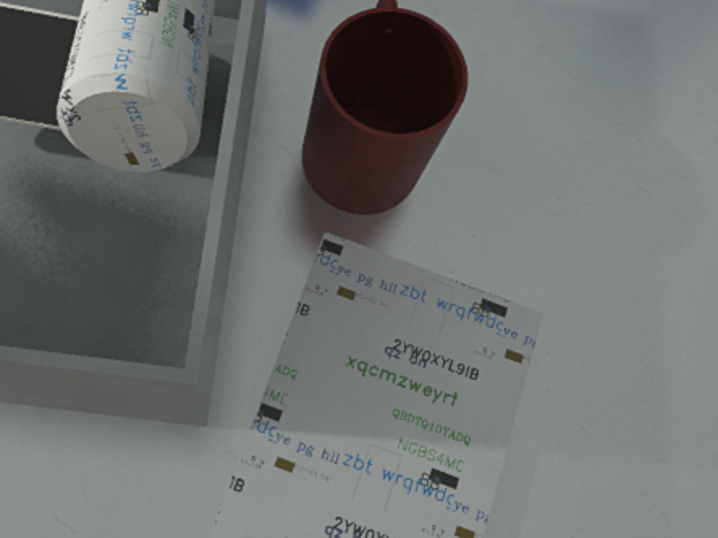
Q: Answer this for the image: the jar near x=141, y=54 closer to the camera than the spot at pixel x=136, y=372?
[A] Yes
[B] No
A: B
Q: In this picture, how far from the camera is the spot at pixel x=464, y=231?
[A] 101 cm
[B] 54 cm
A: B
Q: I want to know how far the spot at pixel x=421, y=294 is from the camera.
[A] 493 cm
[B] 232 cm
[C] 51 cm
[D] 109 cm
A: C
Q: Guess how far the mug near x=384, y=92 is from the lens.
[A] 54 cm
[B] 8 cm
[C] 15 cm
[D] 28 cm
A: A
